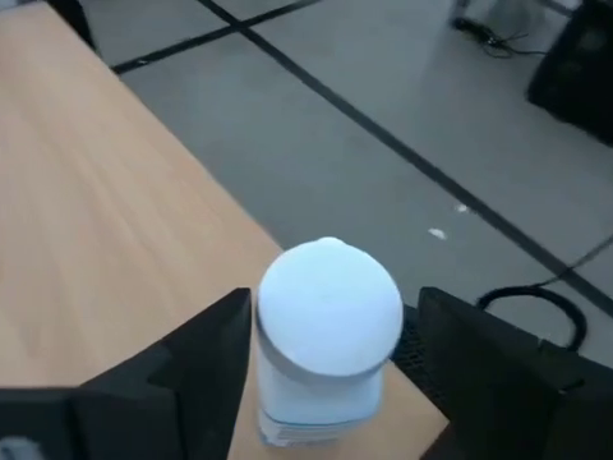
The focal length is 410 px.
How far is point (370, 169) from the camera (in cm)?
161.1
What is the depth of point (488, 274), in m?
1.369
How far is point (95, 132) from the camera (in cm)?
24.9
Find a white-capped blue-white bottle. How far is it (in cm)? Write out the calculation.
Location: (328, 335)
Endpoints: (259, 342), (399, 340)
Apparent span = sqrt((399 - 259)^2 + (342 - 340)^2) = 140 px
True span ≈ 3.6 cm
Depth = focal length * true span / apparent span = 410 * 3.6 / 140 = 10.5 cm
